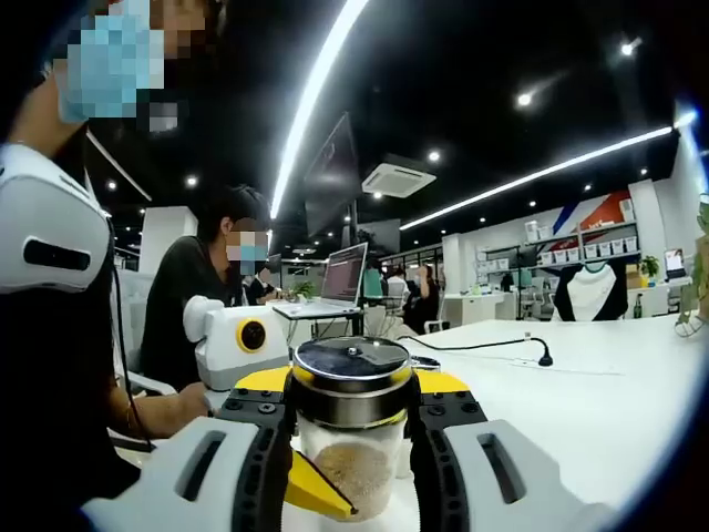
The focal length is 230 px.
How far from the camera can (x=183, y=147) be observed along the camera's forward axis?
2.346 m

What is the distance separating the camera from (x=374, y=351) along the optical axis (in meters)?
0.102

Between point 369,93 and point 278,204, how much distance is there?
2965 mm

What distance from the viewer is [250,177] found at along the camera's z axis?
349.1 cm

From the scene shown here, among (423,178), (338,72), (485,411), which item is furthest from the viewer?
(423,178)

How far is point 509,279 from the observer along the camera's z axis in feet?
15.159

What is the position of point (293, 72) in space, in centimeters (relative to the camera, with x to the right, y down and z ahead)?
(-55.0, -181.7, 158.9)

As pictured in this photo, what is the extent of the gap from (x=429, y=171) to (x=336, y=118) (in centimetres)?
161.1

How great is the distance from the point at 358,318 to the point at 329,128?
2.382m

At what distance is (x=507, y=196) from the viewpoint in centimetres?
416.2

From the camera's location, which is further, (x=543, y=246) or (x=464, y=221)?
(x=464, y=221)

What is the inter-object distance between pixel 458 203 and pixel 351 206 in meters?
3.872

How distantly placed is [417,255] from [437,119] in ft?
13.590

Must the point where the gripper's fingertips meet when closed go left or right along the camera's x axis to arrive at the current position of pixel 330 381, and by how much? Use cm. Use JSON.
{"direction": "left", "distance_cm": 1.9}

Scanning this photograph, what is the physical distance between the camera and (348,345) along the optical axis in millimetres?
108

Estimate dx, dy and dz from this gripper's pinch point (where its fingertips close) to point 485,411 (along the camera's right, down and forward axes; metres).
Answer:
(0.186, 0.160, 0.125)

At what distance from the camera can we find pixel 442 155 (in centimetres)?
297.1

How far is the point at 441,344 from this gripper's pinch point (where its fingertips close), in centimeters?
67.4

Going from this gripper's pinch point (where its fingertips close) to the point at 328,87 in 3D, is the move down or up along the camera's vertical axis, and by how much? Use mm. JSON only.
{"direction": "up", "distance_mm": 1811}

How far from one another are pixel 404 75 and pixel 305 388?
97.15 inches

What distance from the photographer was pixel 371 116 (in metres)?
2.263

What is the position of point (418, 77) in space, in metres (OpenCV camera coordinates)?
(0.638, -1.808, 1.630)

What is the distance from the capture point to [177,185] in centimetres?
327.9

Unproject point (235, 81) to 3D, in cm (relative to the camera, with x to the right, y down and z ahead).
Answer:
(-114.5, -181.8, 154.9)

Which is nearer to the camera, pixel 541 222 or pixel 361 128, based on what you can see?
pixel 361 128

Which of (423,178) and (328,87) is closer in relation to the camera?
(328,87)

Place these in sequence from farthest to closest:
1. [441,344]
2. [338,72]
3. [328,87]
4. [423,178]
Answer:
[423,178] > [328,87] > [338,72] > [441,344]
